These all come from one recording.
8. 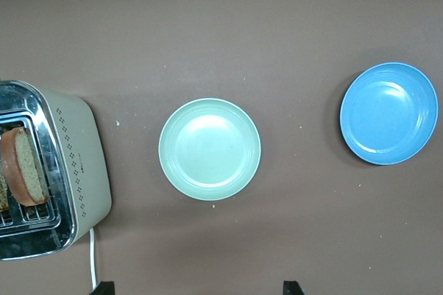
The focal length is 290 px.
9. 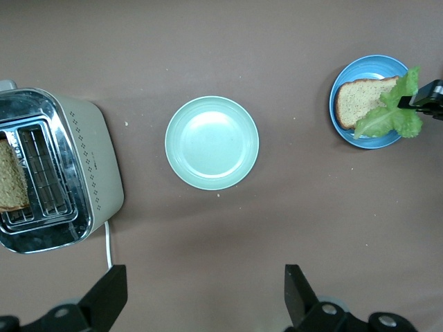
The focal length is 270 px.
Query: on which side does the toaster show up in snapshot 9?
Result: Left
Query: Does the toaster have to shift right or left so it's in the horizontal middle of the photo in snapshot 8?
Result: Right
